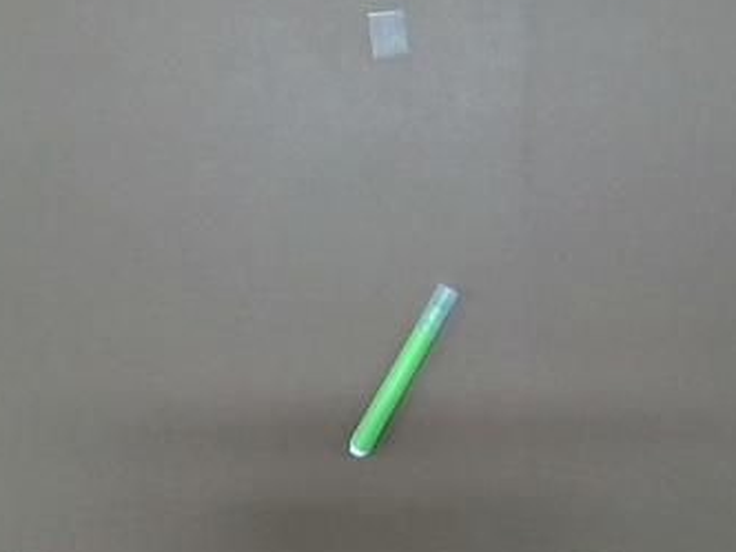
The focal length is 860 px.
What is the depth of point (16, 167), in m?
0.59
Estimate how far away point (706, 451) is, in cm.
58.6
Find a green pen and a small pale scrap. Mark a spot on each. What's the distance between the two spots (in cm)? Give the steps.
Green pen: pixel (444, 298), depth ≈ 58.2 cm
Small pale scrap: pixel (386, 25), depth ≈ 57.6 cm
Gap across the image ≈ 18.7 cm
Depth gap = 58.2 - 57.6 = 0.6 cm
Total distance = √(gap across the image² + depth gap²) = √(18.7² + 0.6²) = 18.7 cm
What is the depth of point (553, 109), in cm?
57.6
